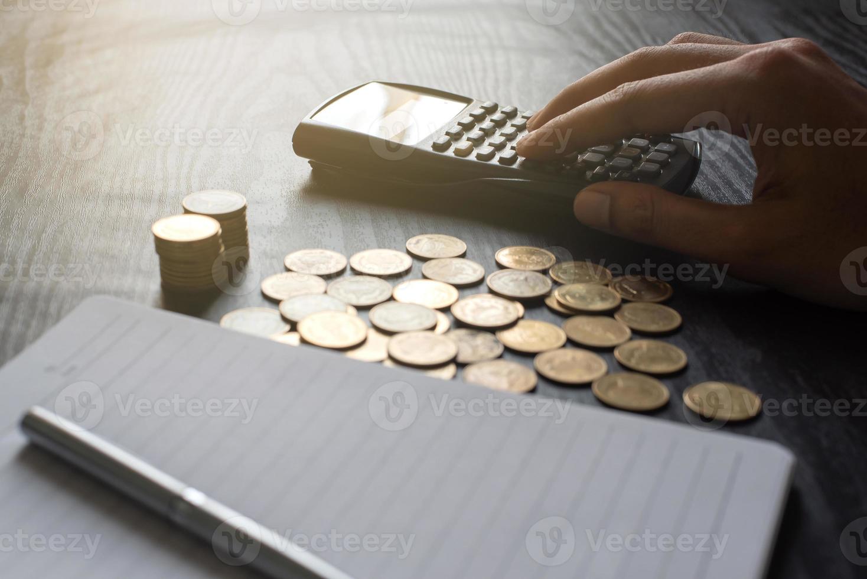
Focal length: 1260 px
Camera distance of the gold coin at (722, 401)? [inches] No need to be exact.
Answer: The range from the camera to the gold coin at (722, 401) is 14 inches.
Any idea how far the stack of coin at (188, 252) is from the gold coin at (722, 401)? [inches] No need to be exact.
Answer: Measured in 3D, the distance from the stack of coin at (188, 252) to the gold coin at (722, 401) is 7 inches.
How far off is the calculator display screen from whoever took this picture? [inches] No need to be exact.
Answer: The image puts the calculator display screen at a depth of 20 inches.
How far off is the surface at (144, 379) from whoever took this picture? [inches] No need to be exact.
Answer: The image puts the surface at (144, 379) at a depth of 14 inches.
